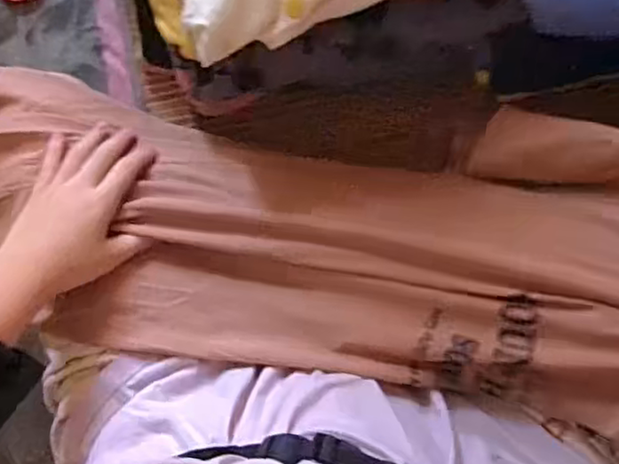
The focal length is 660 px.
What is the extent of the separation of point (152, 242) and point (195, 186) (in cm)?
6.2

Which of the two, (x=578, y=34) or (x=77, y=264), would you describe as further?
(x=578, y=34)

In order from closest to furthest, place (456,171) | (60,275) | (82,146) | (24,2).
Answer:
(60,275) < (82,146) < (456,171) < (24,2)

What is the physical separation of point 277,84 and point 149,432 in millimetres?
279

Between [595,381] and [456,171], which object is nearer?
[595,381]

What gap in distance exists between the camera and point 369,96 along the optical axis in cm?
53.4

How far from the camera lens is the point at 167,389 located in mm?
469

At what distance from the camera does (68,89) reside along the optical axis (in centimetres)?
54.6

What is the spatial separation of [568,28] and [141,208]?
1.128ft

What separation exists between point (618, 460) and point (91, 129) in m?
0.45

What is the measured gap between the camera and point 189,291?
1.600 feet

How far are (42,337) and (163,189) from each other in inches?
6.36

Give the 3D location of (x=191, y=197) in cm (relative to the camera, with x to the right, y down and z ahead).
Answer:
(-9.5, -2.8, 51.0)

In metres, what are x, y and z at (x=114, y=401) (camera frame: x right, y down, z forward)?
(-0.147, 0.126, 0.475)

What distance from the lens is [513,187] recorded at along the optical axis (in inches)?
21.38

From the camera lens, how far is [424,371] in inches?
18.77

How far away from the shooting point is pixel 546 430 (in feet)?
1.60

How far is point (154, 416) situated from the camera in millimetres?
451

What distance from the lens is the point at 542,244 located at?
1.712ft

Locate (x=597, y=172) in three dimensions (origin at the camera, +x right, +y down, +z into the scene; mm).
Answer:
(207, -44, 515)

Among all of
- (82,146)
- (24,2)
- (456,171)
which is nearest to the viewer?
(82,146)

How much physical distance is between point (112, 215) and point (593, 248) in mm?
351
